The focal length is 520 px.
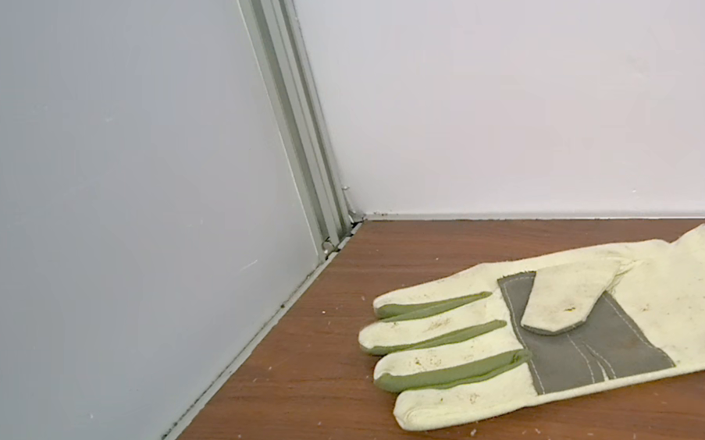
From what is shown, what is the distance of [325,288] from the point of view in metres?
0.438

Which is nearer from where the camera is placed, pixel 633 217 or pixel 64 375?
pixel 64 375

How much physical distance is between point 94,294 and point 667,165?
43.8cm

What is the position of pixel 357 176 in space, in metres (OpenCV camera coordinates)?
(0.011, -0.038, 0.575)

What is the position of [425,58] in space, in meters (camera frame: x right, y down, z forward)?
(0.070, -0.132, 0.497)

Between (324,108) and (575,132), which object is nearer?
(575,132)

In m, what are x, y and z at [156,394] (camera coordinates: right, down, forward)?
(-0.128, 0.115, 0.397)

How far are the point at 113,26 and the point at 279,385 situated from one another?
23.8 centimetres

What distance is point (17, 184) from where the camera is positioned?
0.347 m

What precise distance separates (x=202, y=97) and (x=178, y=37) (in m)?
0.039

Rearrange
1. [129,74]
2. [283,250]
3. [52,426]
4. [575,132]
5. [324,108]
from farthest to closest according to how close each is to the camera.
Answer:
[324,108]
[283,250]
[575,132]
[129,74]
[52,426]

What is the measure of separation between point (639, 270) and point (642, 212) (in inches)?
4.86

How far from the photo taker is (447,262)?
1.398 feet

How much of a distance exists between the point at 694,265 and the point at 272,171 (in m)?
0.368

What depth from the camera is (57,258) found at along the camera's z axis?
0.359m

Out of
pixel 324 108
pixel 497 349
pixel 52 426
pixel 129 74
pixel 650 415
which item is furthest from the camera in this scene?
pixel 324 108

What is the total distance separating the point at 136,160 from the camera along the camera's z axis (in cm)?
41.1

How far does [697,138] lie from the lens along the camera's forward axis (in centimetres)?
40.6

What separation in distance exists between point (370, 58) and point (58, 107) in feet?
0.815

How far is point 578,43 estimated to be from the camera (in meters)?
0.431

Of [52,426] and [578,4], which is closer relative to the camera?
[52,426]

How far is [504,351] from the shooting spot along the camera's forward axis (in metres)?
0.291

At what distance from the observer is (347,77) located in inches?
21.25
